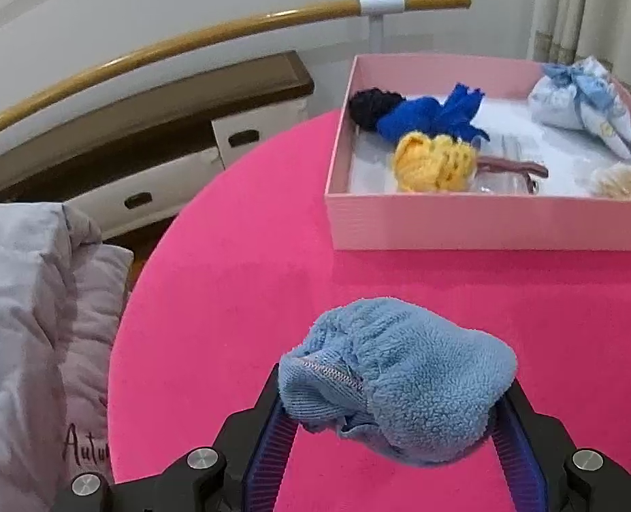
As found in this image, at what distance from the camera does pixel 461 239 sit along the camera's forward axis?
0.334m

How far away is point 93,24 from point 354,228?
1508 mm

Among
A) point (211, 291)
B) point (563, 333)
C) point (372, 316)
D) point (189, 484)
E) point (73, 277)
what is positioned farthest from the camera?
point (73, 277)

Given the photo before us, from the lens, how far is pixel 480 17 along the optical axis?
1505mm

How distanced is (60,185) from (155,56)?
25.30 inches

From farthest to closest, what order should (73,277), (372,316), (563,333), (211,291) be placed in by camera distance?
1. (73,277)
2. (211,291)
3. (563,333)
4. (372,316)

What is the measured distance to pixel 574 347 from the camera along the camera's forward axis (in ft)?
0.895

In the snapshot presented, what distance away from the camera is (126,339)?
0.334 metres

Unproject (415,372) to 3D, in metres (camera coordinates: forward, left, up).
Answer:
(0.096, -0.023, -0.027)

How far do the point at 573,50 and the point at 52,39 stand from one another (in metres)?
1.946

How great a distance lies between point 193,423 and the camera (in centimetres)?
28.1

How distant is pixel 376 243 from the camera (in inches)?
13.84

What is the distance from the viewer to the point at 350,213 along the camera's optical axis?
0.329 metres

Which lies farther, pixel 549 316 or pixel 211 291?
pixel 211 291

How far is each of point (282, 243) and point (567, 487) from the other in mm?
336

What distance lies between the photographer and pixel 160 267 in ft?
1.254

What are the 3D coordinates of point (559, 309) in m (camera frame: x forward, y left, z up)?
(0.296, -0.189, -0.042)

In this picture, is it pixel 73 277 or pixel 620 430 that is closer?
pixel 620 430

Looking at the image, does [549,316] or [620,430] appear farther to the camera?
[549,316]

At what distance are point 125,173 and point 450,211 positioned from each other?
1469mm

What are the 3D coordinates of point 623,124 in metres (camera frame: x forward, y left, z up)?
(0.363, -0.327, 0.148)

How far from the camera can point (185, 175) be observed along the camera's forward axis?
5.109 feet

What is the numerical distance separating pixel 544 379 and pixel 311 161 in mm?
319
